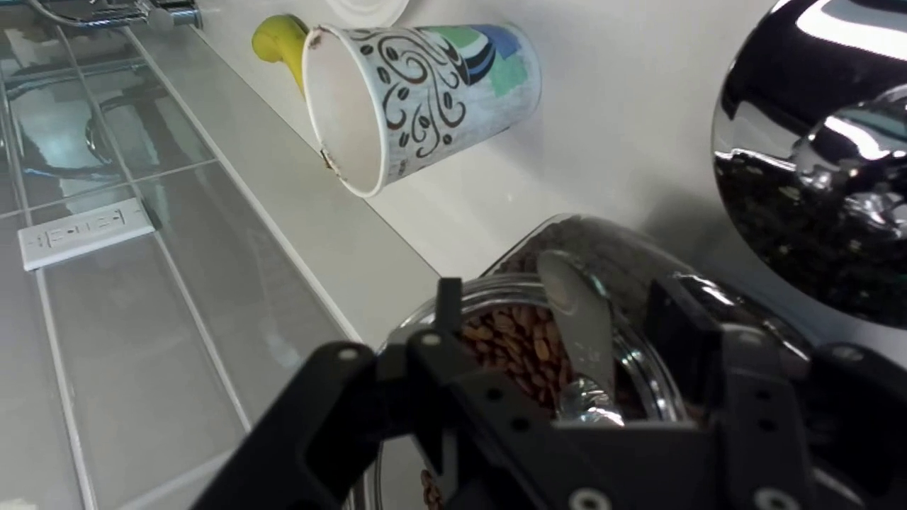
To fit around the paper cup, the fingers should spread 69 millimetres.
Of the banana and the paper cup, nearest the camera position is the paper cup.
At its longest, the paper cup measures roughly 128 millimetres.
